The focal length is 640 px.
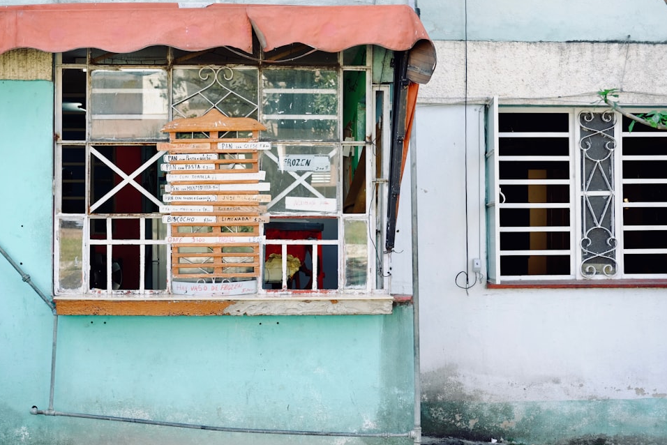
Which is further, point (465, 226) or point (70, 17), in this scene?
point (465, 226)

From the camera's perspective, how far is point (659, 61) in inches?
229

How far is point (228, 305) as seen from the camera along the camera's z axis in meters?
4.71

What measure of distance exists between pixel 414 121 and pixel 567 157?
1460 millimetres

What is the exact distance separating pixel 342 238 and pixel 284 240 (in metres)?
0.43

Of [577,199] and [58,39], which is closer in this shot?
[58,39]

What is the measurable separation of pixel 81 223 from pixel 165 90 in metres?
1.16

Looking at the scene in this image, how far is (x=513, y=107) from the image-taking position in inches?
230

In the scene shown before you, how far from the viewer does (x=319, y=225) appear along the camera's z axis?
17.9ft

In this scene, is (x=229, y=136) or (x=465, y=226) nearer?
(x=229, y=136)

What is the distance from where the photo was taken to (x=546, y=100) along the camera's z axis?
18.9 feet

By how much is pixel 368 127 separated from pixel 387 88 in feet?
1.13

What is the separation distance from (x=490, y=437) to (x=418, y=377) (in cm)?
146

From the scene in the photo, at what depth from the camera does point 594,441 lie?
5.83m

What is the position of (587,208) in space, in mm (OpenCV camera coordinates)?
(2309, -130, 5887)

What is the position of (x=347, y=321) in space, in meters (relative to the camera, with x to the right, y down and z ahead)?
(0.10, 0.75, 4.86)

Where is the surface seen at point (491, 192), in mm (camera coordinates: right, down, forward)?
(1391, -261, 5683)

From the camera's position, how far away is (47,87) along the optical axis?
15.5 feet

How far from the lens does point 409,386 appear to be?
488 centimetres

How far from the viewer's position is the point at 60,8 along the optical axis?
438 centimetres

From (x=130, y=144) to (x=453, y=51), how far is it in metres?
2.90
